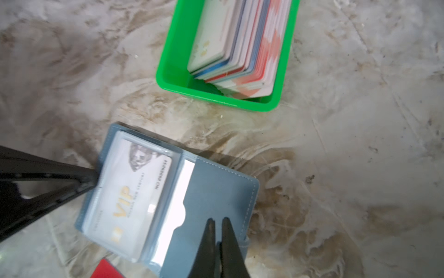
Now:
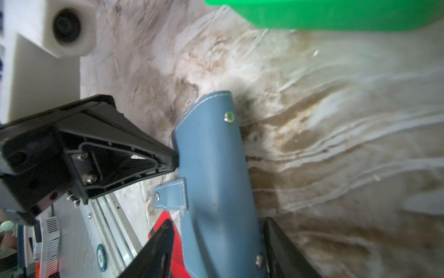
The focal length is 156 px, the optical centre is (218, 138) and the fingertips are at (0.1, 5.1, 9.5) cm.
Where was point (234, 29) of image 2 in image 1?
[170, 94]
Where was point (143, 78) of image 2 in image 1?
[61, 121]
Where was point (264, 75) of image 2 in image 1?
[195, 126]
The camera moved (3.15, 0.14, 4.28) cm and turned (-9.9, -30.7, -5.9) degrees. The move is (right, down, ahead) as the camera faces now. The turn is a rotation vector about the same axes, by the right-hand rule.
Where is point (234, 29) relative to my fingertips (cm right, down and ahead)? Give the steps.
Same point in image 1: (170, 94)
Lens distortion: small, but non-square pixels can throw off triangulation
Depth by eye ~ 11.2 cm
Right of the camera ~ 1.2 cm
Down from the camera ~ -7.3 cm
From the fingertips = (right, down, depth) - fingertips = (1.2, -7.3, 11.2) - (0.1, 5.1, 9.5) = (1.1, -12.4, 1.7) cm
Would closing now pinch that exact spot? no
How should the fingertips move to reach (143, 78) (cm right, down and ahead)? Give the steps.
Same point in image 1: (61, 121)
Lens distortion: small
With the camera's turn undone = (61, 121) rotated by (9.9, 30.7, 5.9) degrees = (178, 93)
Parallax in x = 178 - 143 = 35 px
Pixels from centre = 178 - 218 = -40 px
Depth = (focal length * move right - pixels from centre * move ahead) / parallax = (156 * 3.15 - (-40) * 4.28) / 35 = (491.4 - (-171.2)) / 35 = 662.6 / 35 = 18.9 cm
Right of the camera ~ -9.1 cm
Down from the camera ~ -6.7 cm
From the fingertips = (right, down, depth) - fingertips = (-9.1, -6.7, 18.9) - (0.1, 5.1, 9.5) = (-9.2, -11.8, 9.4) cm
Would closing now pinch that exact spot? no
